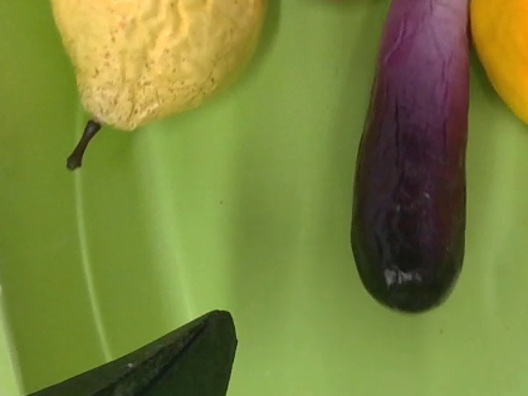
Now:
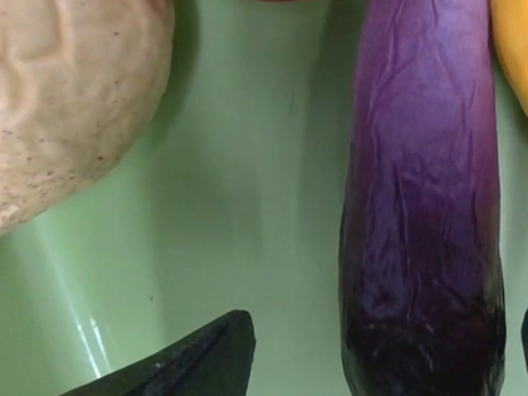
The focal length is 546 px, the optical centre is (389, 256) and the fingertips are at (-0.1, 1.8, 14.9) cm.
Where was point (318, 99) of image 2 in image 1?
[354, 71]
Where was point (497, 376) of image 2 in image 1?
[456, 247]
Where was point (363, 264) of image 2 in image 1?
[371, 160]
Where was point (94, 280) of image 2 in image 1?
[184, 186]
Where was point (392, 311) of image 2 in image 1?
[387, 189]
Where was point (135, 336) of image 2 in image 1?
[205, 230]
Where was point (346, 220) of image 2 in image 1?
[363, 136]
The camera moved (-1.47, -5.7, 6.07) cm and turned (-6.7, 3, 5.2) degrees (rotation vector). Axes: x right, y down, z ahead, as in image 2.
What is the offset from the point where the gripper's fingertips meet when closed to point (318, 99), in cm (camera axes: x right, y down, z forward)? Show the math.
Same point in image 1: (354, 71)
Lens distortion: small
Without the rotation = (354, 71) rotated by (6.7, -3, -5.2) degrees = (302, 1)
Parallax in y = 1 − 99 = -98 px
Pixels from centre = 1 − 256 = -255 px
Depth = (focal length × move down − pixels from centre × move ahead) ÷ parallax = (546 × (-5.7) − (-255) × 6.07) ÷ (-98) = (-3112.2 − (-1547.85)) ÷ (-98) = -1564.35 ÷ (-98) = 16.0 cm
Right of the camera = (x − centre x) × depth ÷ focal length = (318 − 389) × 16.0 ÷ 546 = -2.1 cm
Down from the camera = (y − centre y) × depth ÷ focal length = (99 − 256) × 16.0 ÷ 546 = -4.6 cm
Offset = (right, down, depth) − fingertips = (-2.1, -4.6, 16.0) − (-0.1, 1.8, 14.9) = (-2.0, -6.4, 1.1) cm
Would the fingertips close on that exact spot? no
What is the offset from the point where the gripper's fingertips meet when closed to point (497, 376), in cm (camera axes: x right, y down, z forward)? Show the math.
Same point in image 1: (456, 247)
Lens distortion: small
Without the rotation = (456, 247) rotated by (6.7, -3, -5.2) degrees = (424, 178)
Parallax in y = 178 − 376 = -198 px
Pixels from centre = 178 − 256 = -78 px
Depth = (focal length × move down − pixels from centre × move ahead) ÷ parallax = (546 × (-5.7) − (-78) × 6.07) ÷ (-198) = (-3112.2 − (-473.46)) ÷ (-198) = -2638.74 ÷ (-198) = 13.3 cm
Right of the camera = (x − centre x) × depth ÷ focal length = (497 − 389) × 13.3 ÷ 546 = 2.6 cm
Down from the camera = (y − centre y) × depth ÷ focal length = (376 − 256) × 13.3 ÷ 546 = 2.9 cm
Offset = (right, down, depth) − fingertips = (2.6, 2.9, 13.3) − (-0.1, 1.8, 14.9) = (2.7, 1.1, -1.6) cm
Would the fingertips close on that exact spot? maybe
